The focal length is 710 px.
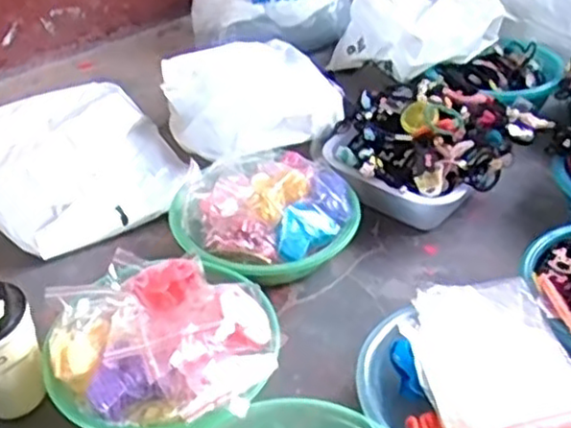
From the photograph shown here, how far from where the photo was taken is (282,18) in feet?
4.54

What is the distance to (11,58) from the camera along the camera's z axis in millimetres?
1384

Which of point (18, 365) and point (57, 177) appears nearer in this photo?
point (18, 365)

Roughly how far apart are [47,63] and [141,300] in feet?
2.80

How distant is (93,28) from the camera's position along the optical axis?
4.821ft

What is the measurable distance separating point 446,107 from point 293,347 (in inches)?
16.11

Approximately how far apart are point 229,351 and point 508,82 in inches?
29.33

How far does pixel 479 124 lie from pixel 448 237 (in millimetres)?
165

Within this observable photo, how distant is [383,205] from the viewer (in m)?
1.00

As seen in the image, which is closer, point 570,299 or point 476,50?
point 570,299

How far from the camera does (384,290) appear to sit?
2.984ft

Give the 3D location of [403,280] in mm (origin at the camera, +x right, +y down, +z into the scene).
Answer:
(152, 86, 917)

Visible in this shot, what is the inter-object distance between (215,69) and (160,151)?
16.1 cm

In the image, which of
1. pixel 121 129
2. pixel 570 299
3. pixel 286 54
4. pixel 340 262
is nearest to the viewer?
pixel 570 299

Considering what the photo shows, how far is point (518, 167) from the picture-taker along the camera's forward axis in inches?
42.62

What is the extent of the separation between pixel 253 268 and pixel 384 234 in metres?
0.23

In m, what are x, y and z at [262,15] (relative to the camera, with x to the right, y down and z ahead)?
(-0.044, -0.378, 1.357)

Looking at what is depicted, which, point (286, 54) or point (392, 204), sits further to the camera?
point (286, 54)

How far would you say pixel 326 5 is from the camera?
1.42 metres

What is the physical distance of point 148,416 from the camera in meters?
0.70

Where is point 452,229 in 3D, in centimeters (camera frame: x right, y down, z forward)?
(23.1, 2.2, 98.9)

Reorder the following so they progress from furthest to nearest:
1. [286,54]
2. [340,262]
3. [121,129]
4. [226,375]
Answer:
[286,54] → [121,129] → [340,262] → [226,375]

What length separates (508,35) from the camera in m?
1.32
